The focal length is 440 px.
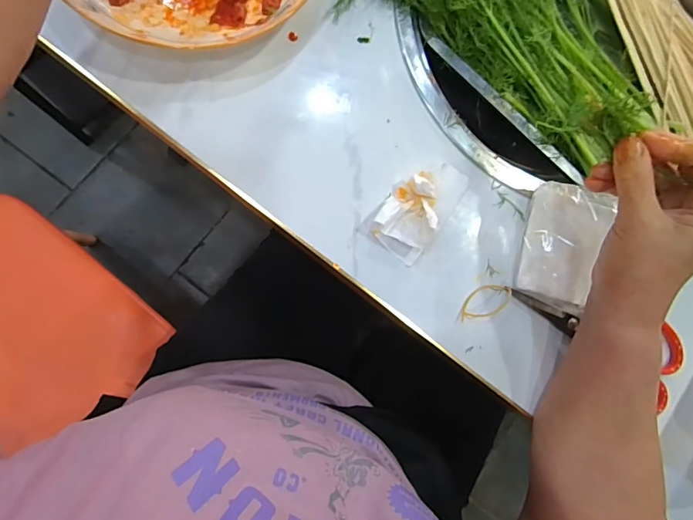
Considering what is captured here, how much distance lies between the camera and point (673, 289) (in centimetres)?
29.3

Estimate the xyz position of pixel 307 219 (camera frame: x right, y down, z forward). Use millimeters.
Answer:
(-33, -35, 372)

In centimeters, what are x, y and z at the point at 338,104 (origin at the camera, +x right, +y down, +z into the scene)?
(-0.7, -13.7, 38.5)

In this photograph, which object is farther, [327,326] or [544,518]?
[327,326]

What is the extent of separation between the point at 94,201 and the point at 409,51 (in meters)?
0.927

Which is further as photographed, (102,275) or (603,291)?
(102,275)

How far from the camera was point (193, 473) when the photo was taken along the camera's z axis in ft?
0.731

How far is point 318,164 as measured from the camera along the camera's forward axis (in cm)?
38.0

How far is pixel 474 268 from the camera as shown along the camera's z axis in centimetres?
38.7

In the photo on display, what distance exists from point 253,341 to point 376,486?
1.164ft

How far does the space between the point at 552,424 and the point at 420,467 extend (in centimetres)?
12.6

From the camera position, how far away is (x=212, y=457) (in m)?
0.235

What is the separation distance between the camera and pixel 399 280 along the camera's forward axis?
0.376m

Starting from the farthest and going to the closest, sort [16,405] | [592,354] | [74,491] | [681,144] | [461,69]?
[16,405]
[461,69]
[592,354]
[681,144]
[74,491]

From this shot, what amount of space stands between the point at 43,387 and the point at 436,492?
1.627 feet

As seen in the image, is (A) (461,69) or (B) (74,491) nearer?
(B) (74,491)

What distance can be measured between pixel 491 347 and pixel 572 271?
0.339 feet

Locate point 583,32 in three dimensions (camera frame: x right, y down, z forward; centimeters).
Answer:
(25.0, -24.1, 46.1)

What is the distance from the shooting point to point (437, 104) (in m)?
0.403

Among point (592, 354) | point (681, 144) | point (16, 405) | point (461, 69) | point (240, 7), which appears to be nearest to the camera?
point (681, 144)

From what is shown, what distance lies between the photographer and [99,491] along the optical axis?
0.191 metres

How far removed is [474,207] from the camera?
393mm

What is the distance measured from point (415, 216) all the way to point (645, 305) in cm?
17.8
